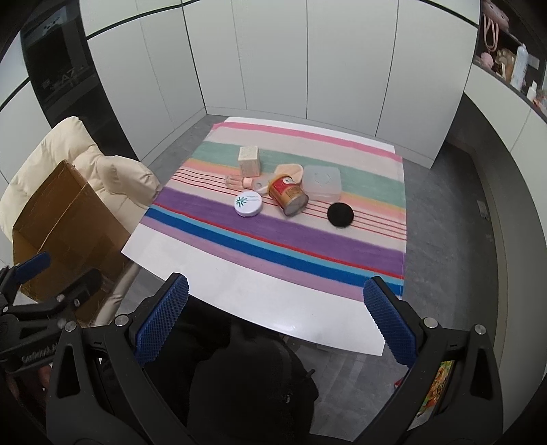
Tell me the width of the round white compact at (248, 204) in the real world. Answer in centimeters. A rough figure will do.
6 cm.
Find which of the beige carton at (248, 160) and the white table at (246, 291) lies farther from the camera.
The beige carton.
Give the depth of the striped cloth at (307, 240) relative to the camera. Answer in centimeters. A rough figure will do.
37 cm.
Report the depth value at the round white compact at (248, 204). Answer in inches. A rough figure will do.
16 in.
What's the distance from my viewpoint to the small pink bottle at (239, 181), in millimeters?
453 mm.
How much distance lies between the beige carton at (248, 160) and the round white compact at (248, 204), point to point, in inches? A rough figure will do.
4 in.
